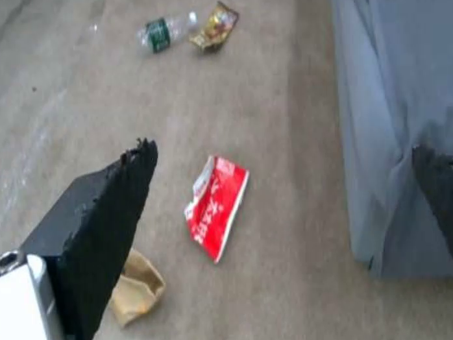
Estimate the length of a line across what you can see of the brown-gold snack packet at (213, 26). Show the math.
Actual size ≈ 7.9 cm
Edges: (207, 21), (226, 37)
Apparent size = √((226 - 207)² + (37 - 21)²) = 25 px
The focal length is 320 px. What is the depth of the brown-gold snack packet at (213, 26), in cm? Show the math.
Depth = focal length · actual size / apparent size = 320 · 7.9 / 25 = 101.1 cm
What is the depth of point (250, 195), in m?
0.66
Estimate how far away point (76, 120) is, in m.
0.80
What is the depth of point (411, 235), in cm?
34.6
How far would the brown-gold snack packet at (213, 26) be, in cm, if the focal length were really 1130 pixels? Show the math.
Depth = focal length · actual size / apparent size = 1130 · 7.9 / 25 = 357.1 cm
